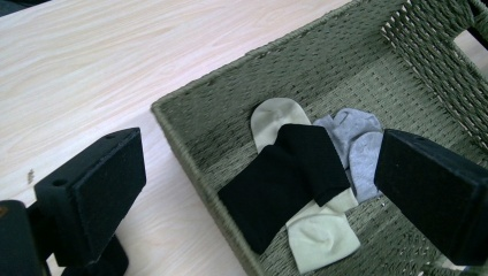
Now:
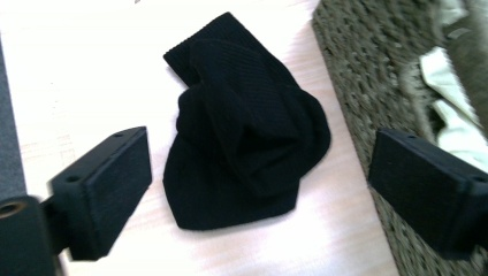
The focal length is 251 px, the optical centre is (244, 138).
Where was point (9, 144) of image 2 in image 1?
out of view
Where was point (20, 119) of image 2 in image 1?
out of view
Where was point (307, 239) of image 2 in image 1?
out of view
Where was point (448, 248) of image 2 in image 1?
on the gripper
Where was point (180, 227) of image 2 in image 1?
out of view
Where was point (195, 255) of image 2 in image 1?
out of view
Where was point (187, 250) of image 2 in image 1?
out of view
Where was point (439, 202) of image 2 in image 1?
on the gripper
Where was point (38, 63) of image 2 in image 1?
out of view
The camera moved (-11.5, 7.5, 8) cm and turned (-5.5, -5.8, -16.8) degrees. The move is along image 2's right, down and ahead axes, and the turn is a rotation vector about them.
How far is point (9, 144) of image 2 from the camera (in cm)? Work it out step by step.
Match in image 1: out of view, so can't triangulate
Depth by eye ≈ 78.0 cm
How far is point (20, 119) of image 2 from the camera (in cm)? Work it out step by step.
Match in image 1: out of view, so can't triangulate
Depth by eye ≈ 18.8 cm
